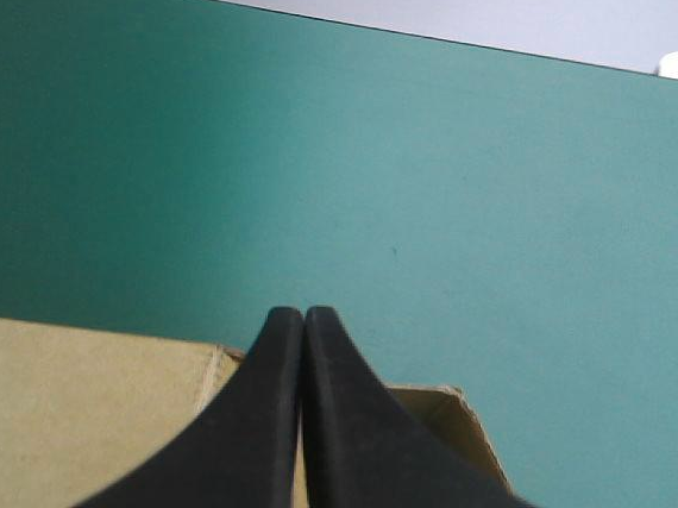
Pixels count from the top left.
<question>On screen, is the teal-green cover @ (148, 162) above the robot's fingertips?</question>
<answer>yes</answer>
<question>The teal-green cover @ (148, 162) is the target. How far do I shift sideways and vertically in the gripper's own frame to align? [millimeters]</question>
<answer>left 131 millimeters and down 82 millimeters</answer>
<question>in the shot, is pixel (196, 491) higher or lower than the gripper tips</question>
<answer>lower</answer>
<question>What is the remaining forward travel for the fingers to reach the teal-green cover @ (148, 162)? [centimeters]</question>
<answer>38.6 centimeters</answer>
